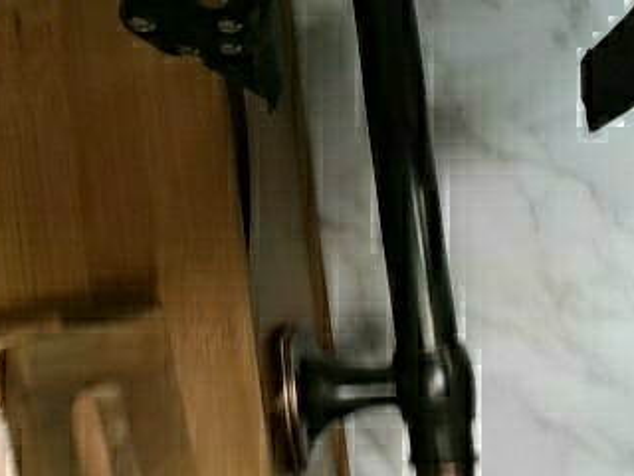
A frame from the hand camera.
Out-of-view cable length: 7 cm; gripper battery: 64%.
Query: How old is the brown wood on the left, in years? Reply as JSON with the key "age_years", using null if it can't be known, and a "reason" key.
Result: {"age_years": null, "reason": "The photo can't show how old the wood is."}
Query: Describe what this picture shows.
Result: A glossy dark bar with a round-based mount runs beside brown wood, in front of a pale marbled surface with grey veins.
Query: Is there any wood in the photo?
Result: Yes, on the left.
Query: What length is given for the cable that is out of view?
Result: The cable's length is given as 7 cm.
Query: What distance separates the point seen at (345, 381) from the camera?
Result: 21.2cm
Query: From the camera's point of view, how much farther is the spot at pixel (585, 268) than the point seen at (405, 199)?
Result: 6.6cm
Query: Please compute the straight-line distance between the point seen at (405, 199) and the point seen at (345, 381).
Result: 6.6cm
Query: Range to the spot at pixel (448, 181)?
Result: 28.8cm
